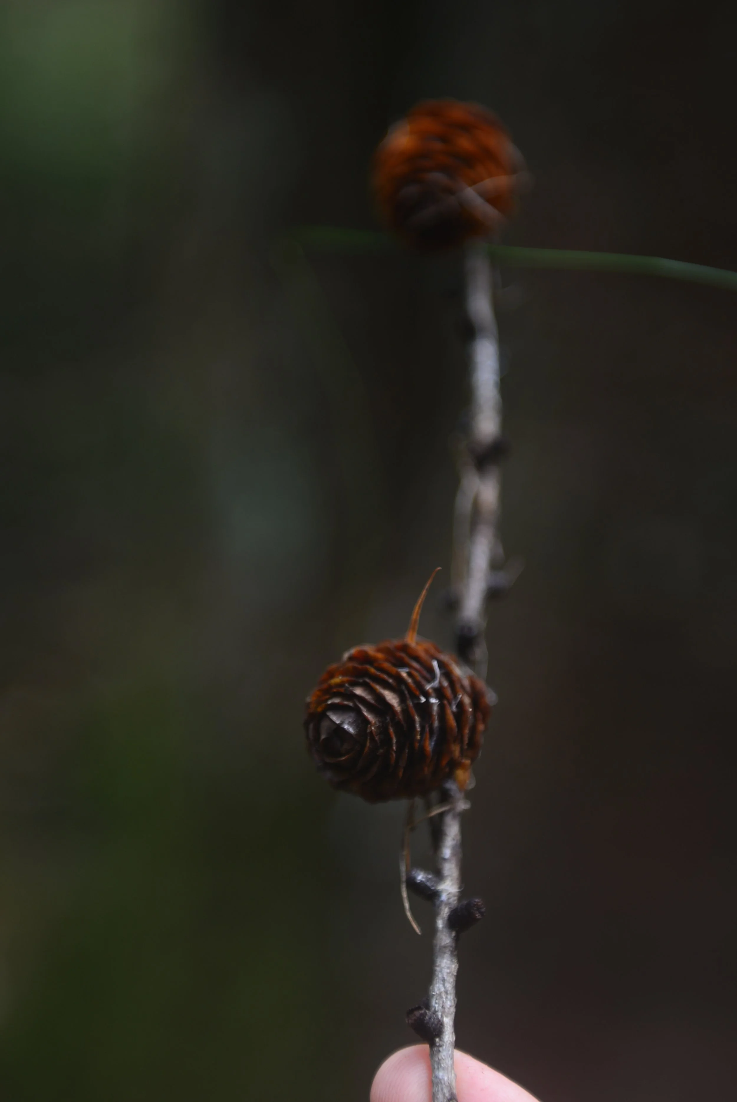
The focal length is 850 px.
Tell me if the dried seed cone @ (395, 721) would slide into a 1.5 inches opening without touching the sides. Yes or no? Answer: yes
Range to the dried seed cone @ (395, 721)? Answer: approximately 3.5 inches
